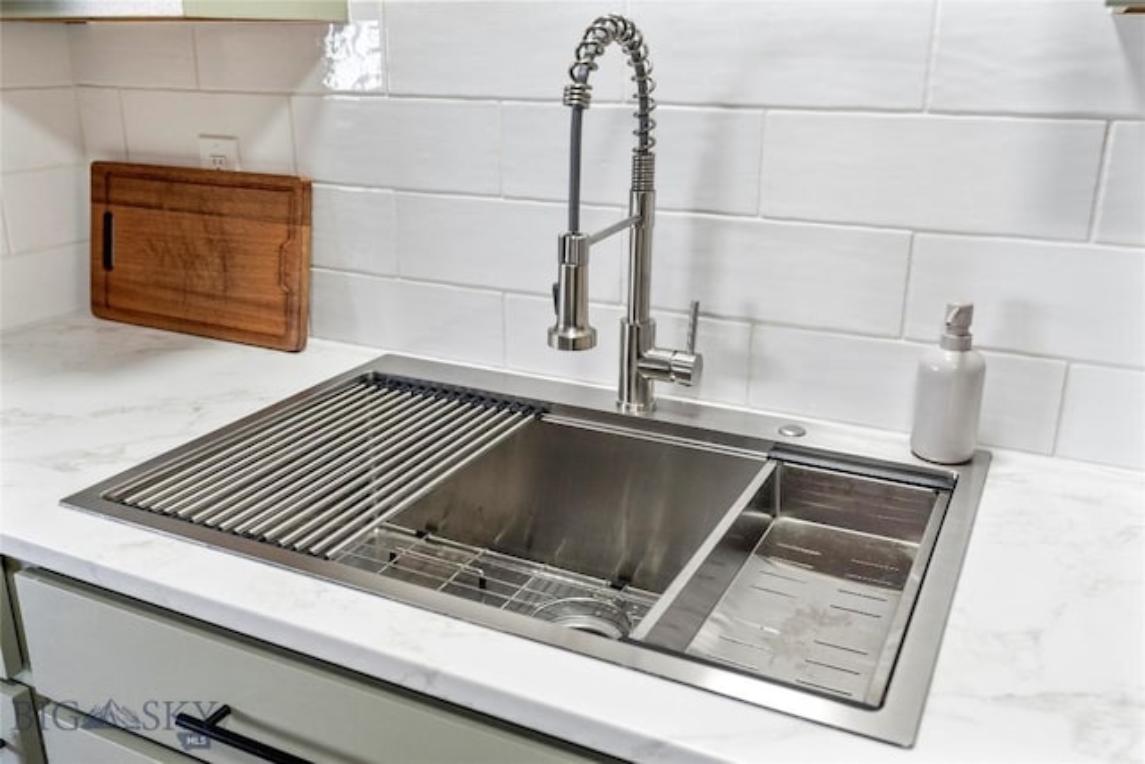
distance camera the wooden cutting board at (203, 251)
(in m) ~1.98 m
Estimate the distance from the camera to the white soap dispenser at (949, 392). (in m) ~1.52 m
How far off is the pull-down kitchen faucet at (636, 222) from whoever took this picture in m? ~1.61 m
